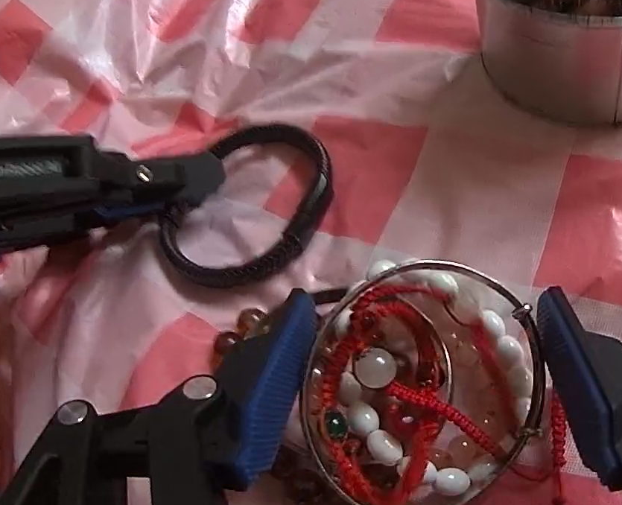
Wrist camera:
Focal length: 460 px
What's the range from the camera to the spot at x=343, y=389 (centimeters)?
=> 11.1 cm
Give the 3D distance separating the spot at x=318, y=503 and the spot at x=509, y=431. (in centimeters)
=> 5.8 cm
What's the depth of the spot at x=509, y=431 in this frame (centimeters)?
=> 10.2 cm
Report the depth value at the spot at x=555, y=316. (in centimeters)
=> 9.2 cm
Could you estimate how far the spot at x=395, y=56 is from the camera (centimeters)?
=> 20.8 cm
